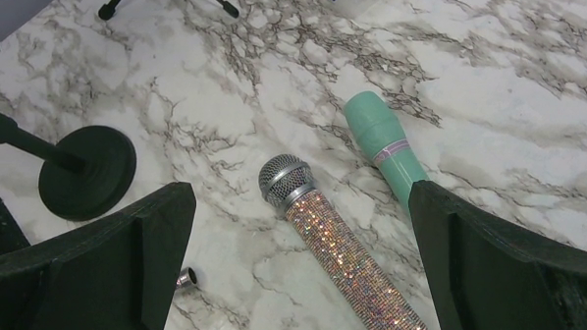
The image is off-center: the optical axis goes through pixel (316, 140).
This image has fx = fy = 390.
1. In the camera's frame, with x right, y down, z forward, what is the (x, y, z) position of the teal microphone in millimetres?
[56, -7, 351]
